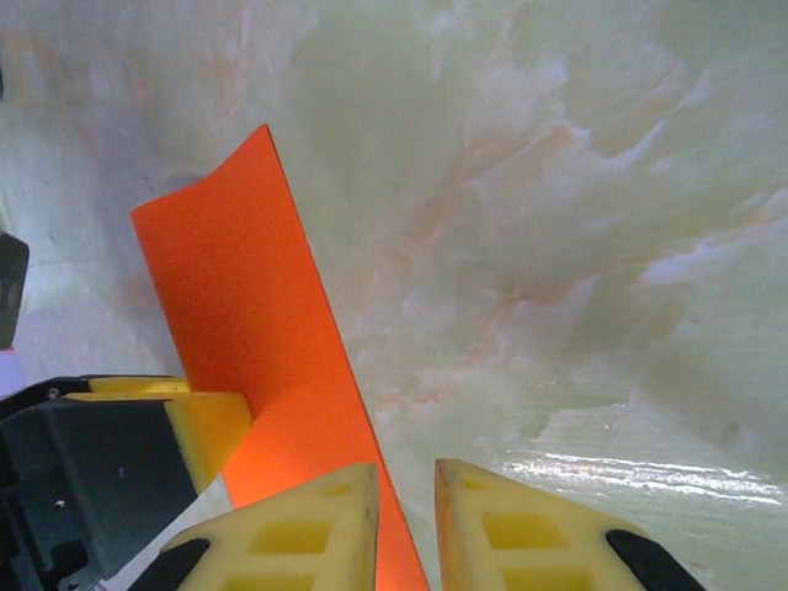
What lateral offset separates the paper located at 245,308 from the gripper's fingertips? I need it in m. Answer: left: 0.063
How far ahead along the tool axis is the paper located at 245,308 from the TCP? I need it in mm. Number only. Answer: 105
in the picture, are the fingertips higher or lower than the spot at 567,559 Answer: higher
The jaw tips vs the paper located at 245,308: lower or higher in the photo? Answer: lower
